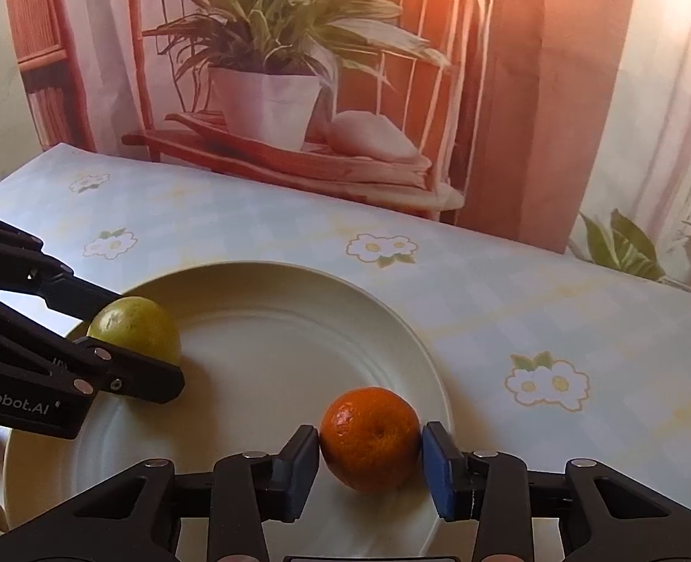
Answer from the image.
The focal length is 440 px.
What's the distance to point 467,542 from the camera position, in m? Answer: 0.148 metres
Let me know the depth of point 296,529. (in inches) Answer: 6.0 inches
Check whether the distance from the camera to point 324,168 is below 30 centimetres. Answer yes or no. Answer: no
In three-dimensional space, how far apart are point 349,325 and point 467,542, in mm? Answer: 114 millimetres
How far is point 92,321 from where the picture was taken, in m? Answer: 0.201 metres
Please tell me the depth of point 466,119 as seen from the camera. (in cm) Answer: 36.7 centimetres
